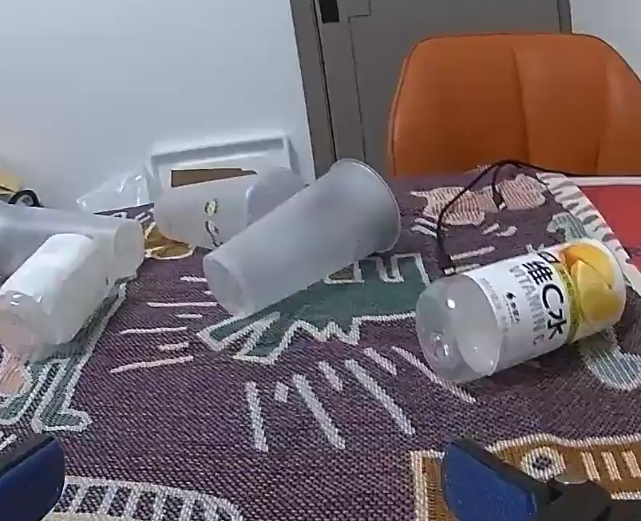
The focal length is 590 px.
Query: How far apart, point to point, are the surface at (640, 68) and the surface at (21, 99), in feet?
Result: ~6 feet.
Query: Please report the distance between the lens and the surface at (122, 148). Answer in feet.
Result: ~6 feet.
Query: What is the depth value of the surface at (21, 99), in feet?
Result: ~6 feet.
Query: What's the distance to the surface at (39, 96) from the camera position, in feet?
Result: ~6 feet.
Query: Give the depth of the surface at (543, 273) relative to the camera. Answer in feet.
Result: ~1 foot.
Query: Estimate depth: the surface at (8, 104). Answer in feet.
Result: ~6 feet.
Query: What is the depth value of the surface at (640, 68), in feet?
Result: ~4 feet.
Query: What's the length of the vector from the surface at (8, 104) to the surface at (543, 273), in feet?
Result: ~6 feet.
